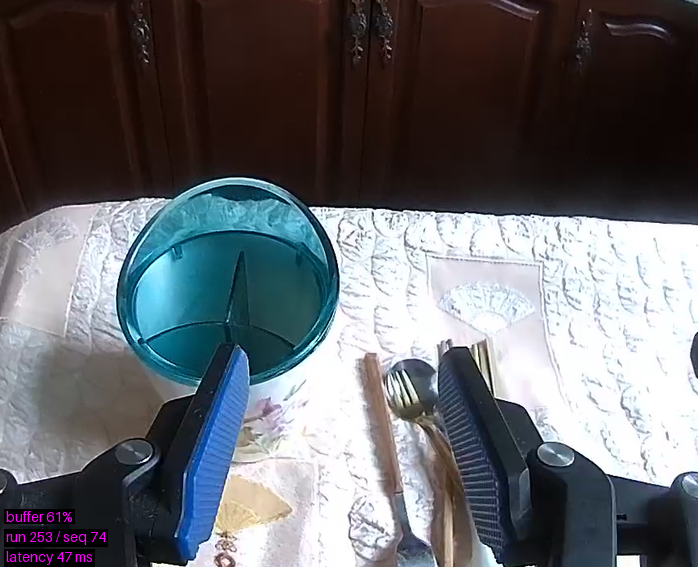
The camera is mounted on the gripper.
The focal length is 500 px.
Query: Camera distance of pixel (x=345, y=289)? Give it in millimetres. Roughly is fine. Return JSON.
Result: {"answer_mm": 403}
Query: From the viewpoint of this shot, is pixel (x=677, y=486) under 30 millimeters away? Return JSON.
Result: {"answer": false}
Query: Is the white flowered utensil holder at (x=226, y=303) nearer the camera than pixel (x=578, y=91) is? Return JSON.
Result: {"answer": true}
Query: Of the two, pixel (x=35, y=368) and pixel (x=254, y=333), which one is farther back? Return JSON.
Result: {"answer": "pixel (x=35, y=368)"}
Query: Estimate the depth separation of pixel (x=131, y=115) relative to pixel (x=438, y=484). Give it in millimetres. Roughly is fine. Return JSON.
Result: {"answer_mm": 587}
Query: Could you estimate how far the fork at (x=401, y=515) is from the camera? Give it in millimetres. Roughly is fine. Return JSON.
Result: {"answer_mm": 288}
